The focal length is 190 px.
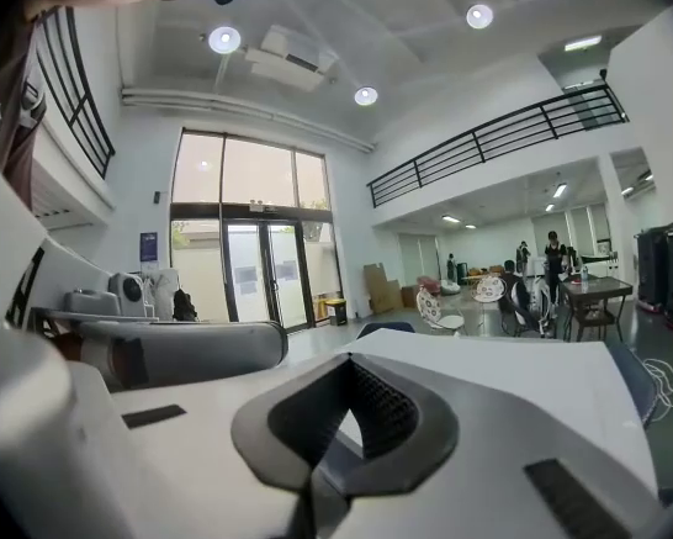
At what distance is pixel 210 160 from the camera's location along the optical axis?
3160mm

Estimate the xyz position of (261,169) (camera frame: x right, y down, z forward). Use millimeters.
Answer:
(-1692, -2202, 3761)

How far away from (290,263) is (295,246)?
39.9 centimetres

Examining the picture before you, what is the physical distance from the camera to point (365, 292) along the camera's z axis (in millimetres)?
4384

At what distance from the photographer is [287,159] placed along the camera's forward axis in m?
4.12

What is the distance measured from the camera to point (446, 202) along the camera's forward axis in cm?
352.0

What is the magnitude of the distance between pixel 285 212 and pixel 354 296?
2421 mm

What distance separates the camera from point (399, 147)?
4.12m

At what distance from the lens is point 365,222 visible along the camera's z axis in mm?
4728

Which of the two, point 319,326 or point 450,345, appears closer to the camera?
point 450,345

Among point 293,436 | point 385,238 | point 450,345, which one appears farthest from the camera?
point 385,238

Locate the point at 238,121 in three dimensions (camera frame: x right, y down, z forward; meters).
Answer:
(-2.164, -3.121, 3.156)

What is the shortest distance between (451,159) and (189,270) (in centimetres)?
556.3

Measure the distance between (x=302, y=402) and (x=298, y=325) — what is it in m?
4.06

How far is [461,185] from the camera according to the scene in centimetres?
304.6

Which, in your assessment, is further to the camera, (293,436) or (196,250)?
(196,250)

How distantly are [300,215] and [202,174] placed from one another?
2.22 metres

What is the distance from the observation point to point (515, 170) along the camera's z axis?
215.5 centimetres

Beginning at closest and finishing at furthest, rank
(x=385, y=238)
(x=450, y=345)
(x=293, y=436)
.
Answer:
1. (x=293, y=436)
2. (x=450, y=345)
3. (x=385, y=238)

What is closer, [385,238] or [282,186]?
[282,186]

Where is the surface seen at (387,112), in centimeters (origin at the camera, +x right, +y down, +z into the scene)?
(127.8, -420.1, 397.8)

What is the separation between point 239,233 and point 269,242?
615mm

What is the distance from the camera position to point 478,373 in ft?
0.62
